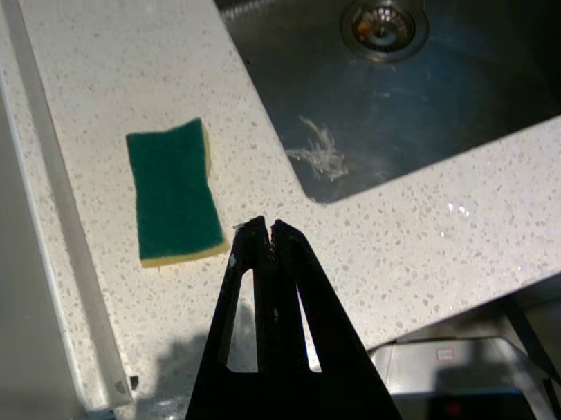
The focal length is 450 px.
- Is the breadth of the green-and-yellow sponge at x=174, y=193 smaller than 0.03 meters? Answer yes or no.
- No.
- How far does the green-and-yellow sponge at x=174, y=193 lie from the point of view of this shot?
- 12.2 inches.
